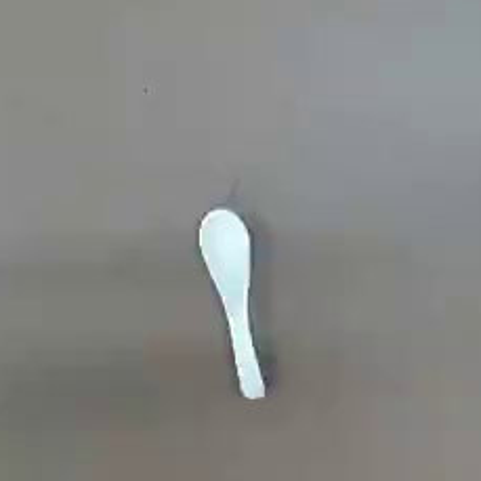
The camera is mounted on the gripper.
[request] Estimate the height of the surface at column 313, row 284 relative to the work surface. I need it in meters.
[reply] It's 0.000 m up.
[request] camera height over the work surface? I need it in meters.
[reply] The camera is at 0.608 m.
